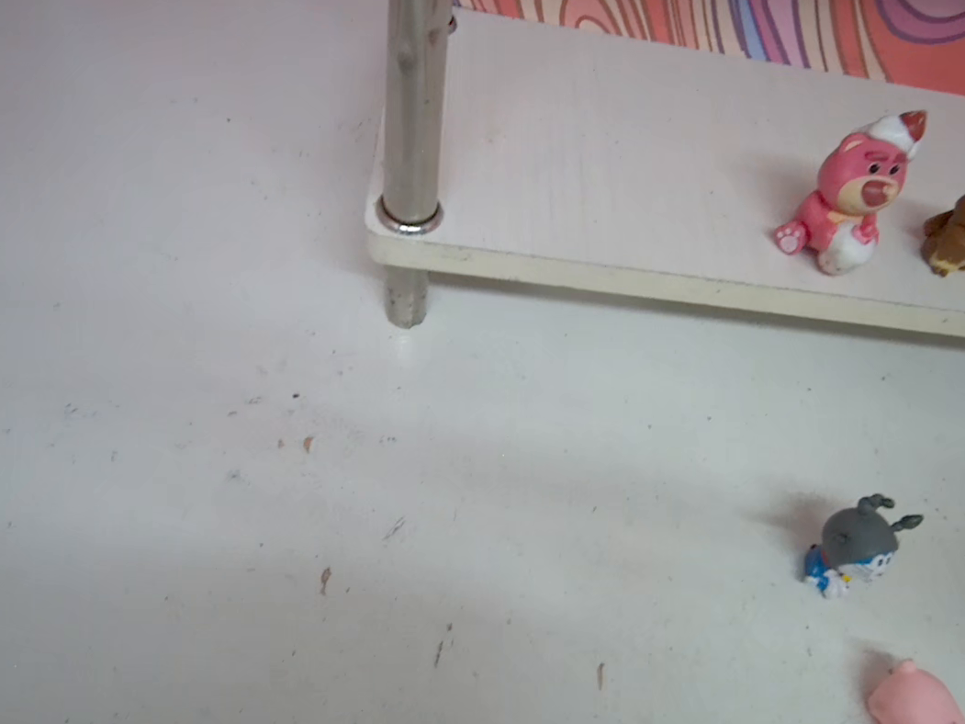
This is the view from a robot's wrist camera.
Prompt: Which vertical direction in the frame gets the grey figurine near (852,552) over to the pink-and-white figurine near (834,227)?
Response: up

Prompt: Is the pink-and-white figurine near (834,227) under 60 millimeters wide?
Response: yes

Prompt: To place the grey figurine near (852,552) at the horizontal centre of the image, should we move it left or right?
Response: left

